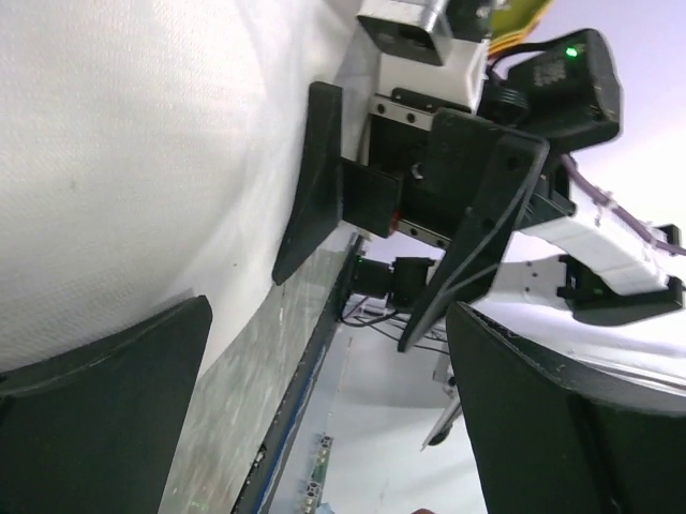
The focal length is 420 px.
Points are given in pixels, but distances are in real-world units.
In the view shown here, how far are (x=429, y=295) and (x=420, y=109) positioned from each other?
106 millimetres

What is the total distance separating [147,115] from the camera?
11.5cm

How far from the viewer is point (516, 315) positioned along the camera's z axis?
945mm

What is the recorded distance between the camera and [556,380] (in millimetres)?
79

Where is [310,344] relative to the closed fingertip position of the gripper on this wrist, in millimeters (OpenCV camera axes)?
(-30, 79, 332)

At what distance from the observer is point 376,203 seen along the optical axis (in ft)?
0.915

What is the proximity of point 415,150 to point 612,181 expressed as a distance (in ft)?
2.429

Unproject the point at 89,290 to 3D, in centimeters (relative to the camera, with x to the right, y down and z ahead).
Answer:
(-6.5, 0.8, 10.7)

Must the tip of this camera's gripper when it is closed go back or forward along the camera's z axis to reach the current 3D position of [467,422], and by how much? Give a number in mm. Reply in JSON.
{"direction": "back", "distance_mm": 26}

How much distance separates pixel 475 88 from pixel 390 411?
4.272 feet

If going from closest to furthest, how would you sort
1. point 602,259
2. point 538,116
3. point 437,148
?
1. point 437,148
2. point 538,116
3. point 602,259

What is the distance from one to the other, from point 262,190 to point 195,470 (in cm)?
14.7

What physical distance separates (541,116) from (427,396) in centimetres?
120.9

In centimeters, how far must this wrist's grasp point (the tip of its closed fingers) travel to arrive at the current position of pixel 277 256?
11.3

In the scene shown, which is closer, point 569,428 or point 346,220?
point 569,428

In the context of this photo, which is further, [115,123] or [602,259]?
[602,259]

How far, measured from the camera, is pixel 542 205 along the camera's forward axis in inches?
13.01

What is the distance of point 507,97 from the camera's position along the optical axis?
264 millimetres

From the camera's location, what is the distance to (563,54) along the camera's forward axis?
0.248 m

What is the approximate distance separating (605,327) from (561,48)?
1.227ft

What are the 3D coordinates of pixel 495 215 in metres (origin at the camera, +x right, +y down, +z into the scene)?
(0.077, -0.022, 0.209)

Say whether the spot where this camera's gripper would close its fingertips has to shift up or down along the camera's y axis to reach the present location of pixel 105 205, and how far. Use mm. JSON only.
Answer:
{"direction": "up", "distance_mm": 32}

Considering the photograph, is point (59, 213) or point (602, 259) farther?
point (602, 259)

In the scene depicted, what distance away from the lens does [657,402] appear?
0.217 ft

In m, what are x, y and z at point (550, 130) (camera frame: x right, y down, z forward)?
(0.132, -0.082, 0.263)

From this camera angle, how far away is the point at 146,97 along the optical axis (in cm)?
11.3

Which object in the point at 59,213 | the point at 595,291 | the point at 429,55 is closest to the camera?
the point at 59,213
